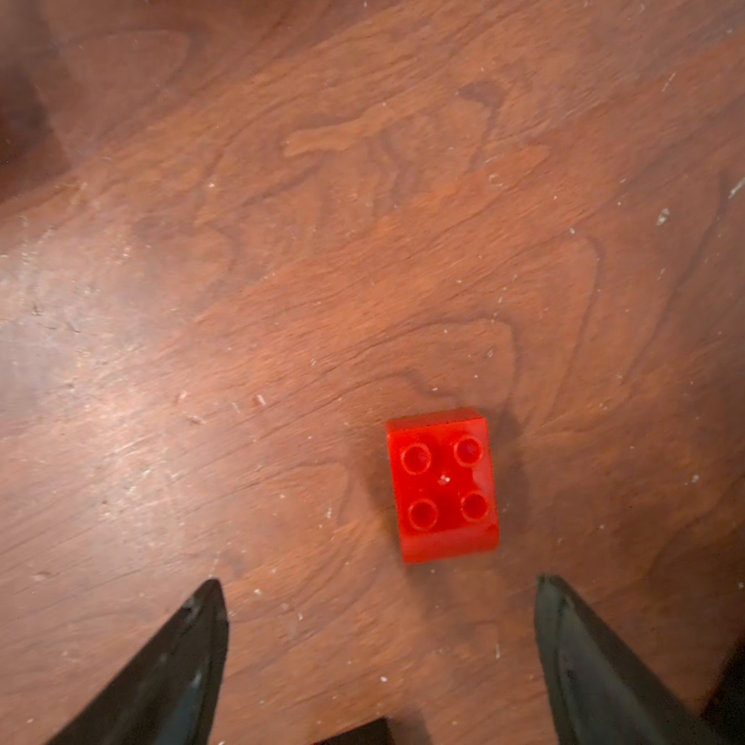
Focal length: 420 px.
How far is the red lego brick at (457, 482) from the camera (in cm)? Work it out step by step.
True size ≈ 3.2 cm
Edges: (394, 491), (492, 478)
Size in pixels = sqrt((492 - 394)^2 + (491 - 478)^2) = 99 px
Depth = focal length * true size / size in pixels = 420 * 3.2 / 99 = 13.6 cm
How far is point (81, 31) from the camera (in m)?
0.138
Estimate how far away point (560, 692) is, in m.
0.088
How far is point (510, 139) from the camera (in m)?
0.144
